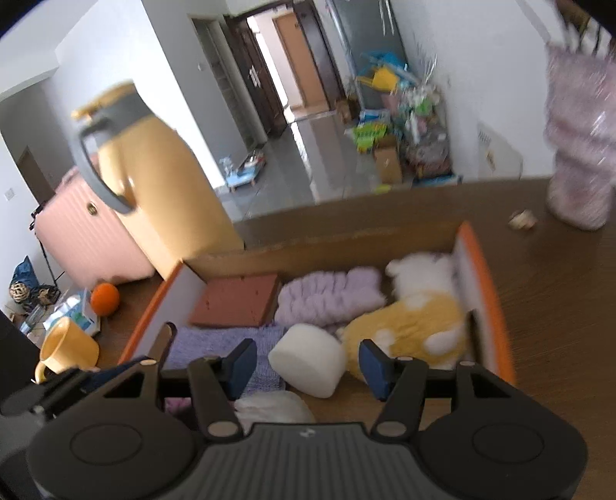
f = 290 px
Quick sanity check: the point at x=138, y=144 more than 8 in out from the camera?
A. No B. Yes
B
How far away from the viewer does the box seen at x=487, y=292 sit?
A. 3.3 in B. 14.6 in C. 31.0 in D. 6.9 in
D
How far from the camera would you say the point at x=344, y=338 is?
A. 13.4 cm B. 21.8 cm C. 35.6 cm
B
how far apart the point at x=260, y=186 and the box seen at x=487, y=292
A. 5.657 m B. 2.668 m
B
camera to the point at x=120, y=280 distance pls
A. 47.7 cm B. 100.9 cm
A
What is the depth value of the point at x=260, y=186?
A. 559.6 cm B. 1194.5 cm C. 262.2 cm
C
